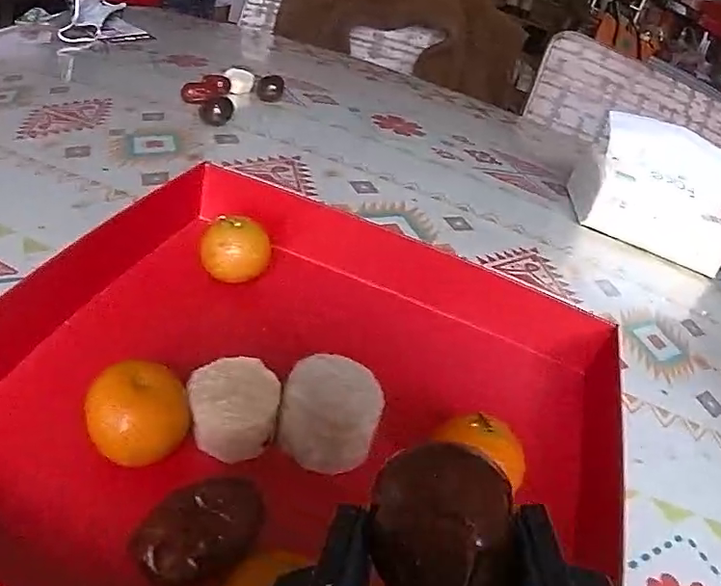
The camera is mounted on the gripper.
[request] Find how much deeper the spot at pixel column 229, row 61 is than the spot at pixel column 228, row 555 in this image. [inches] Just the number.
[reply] 18.3
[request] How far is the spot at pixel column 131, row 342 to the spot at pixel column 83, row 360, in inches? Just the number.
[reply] 0.9
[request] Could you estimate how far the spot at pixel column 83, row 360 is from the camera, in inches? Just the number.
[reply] 8.5
